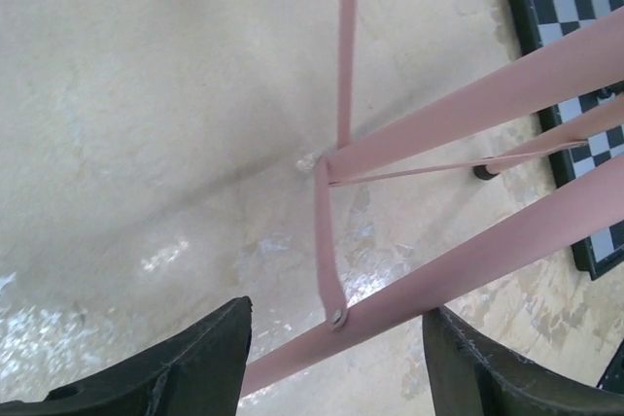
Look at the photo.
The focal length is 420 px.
Does the checkerboard at (619,248) appear on the left or right relative to the tool tip?
(A) left (B) right
B
Does the pink music stand at (541,219) appear on the left or right relative to the tool tip?
(A) left (B) right
B
What's the remaining forward stroke to the checkerboard at (619,248)?
(A) 13.6 centimeters (B) 54.3 centimeters (C) 21.6 centimeters (D) 34.2 centimeters
C
